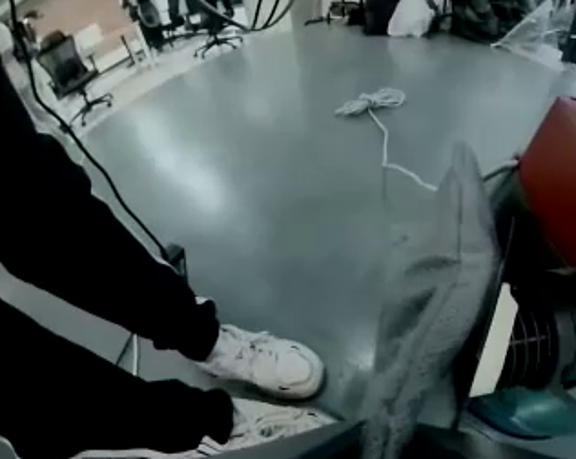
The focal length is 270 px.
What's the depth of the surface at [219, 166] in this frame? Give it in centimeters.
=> 101.9 cm.
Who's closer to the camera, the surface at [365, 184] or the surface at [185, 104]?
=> The surface at [365, 184].
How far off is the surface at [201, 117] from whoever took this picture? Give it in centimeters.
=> 138.6 cm.
